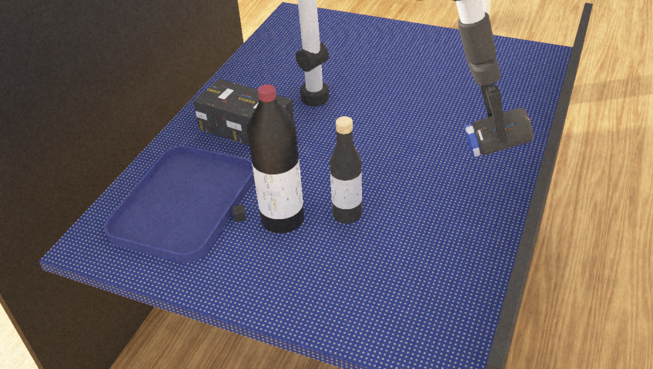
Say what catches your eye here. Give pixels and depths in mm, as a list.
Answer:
- bottle (346, 174): 1268 mm
- tray (181, 204): 1414 mm

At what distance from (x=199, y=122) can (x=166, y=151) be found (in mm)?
120

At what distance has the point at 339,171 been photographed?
1.265 metres

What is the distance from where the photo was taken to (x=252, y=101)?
5.047ft

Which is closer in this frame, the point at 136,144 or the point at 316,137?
the point at 316,137

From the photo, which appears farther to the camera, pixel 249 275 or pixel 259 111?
pixel 249 275

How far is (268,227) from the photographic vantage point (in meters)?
1.343

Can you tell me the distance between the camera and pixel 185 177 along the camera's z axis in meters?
1.475

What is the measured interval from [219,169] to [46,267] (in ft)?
1.321

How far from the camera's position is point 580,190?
239.4cm

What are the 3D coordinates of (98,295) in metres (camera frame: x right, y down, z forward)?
(-0.605, 0.295, 1.805)

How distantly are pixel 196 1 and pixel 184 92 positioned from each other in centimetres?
25.9

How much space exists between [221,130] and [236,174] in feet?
0.474

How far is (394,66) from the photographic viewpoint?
1773 mm

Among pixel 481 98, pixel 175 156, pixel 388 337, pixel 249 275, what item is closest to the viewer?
pixel 388 337

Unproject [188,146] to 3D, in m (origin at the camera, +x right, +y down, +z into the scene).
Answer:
(-0.309, -0.085, 1.524)

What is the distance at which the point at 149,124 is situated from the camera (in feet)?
6.065

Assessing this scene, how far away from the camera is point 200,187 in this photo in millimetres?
1451
